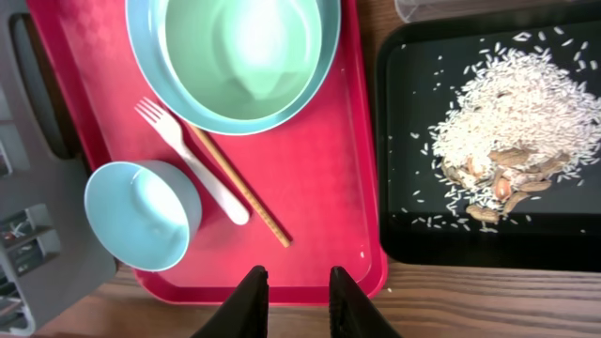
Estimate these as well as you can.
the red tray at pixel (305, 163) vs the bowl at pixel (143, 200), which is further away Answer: bowl
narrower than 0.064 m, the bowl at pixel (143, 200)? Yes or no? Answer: No
